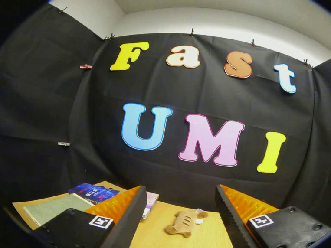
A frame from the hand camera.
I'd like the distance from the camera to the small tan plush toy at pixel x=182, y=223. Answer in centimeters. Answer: Approximately 45.8 centimeters.
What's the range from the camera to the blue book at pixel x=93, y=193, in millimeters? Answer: Approximately 603 millimeters.
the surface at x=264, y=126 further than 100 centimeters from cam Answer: No.
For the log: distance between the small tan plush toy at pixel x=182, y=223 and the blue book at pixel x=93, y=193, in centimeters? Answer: Approximately 48.1 centimeters.
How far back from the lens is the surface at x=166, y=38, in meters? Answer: Approximately 0.980 meters.
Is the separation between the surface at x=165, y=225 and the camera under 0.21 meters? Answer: No.
